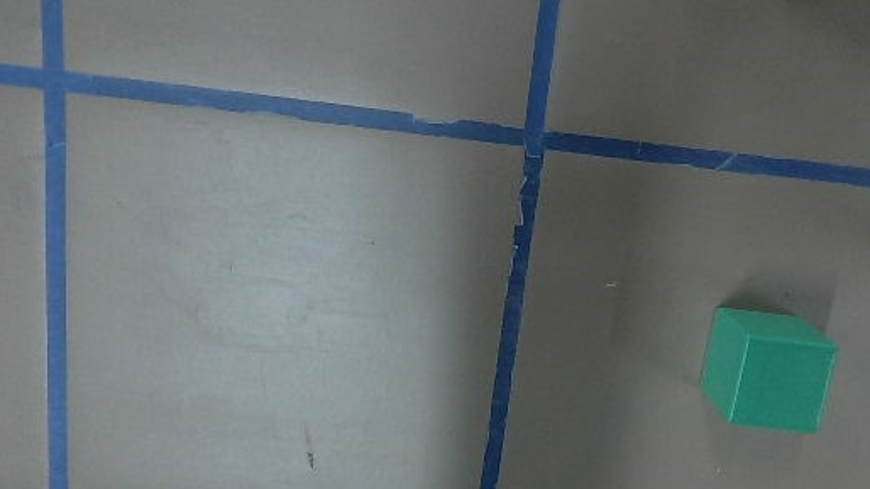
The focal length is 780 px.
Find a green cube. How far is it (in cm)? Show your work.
Position in the image: (769, 368)
Edge pixels: (707, 358), (828, 384)
Size in pixels = √((828 - 707)² + (384 - 358)²) = 124 px
Physical size ≈ 6.3 cm
Depth = focal length · physical size / size in pixels = 780 · 6.3 / 124 = 39.6 cm
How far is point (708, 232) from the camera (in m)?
0.43
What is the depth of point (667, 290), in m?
0.43
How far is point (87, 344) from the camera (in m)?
0.42
